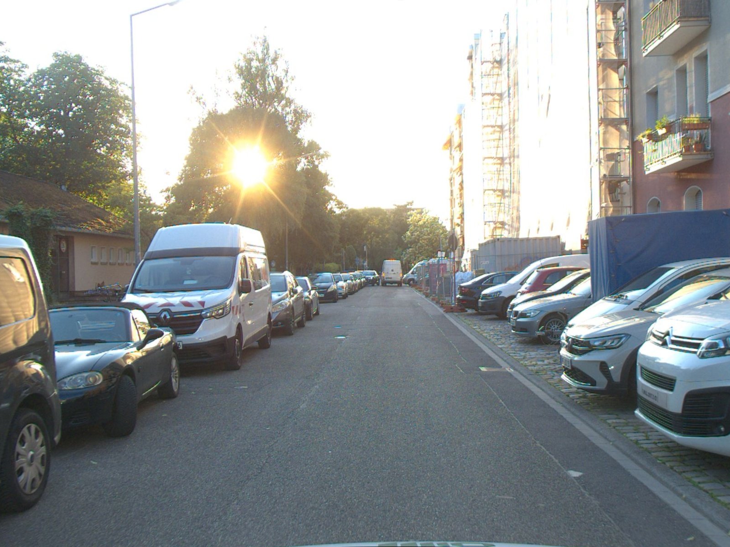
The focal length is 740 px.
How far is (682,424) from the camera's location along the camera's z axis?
564cm

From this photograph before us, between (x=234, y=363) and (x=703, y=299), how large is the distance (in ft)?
24.4

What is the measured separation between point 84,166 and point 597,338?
145ft

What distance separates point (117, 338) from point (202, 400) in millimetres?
1246

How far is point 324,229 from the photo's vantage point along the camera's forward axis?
62.1 metres

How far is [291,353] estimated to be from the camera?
47.6ft

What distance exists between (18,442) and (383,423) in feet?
12.1

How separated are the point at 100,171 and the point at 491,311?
31915 mm

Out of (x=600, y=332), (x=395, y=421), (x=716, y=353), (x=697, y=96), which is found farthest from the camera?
(x=697, y=96)

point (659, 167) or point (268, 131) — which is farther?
point (268, 131)

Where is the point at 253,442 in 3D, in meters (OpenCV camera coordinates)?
(-1.03, 1.50, 6.90)

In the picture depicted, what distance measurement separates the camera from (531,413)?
326 inches

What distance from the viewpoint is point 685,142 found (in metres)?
21.8

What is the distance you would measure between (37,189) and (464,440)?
1470 inches

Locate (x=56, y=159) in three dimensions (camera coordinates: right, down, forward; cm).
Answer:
(-1896, -668, 4621)

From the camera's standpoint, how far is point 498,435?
281 inches

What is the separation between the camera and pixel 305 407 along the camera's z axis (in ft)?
27.9

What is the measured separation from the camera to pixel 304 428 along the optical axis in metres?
7.38

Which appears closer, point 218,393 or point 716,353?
point 716,353

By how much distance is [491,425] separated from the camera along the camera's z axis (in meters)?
7.52

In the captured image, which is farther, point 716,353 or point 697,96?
point 697,96

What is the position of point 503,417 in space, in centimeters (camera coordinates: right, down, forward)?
(152, 152, 805)

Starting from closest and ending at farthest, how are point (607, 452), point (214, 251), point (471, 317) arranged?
point (607, 452)
point (214, 251)
point (471, 317)
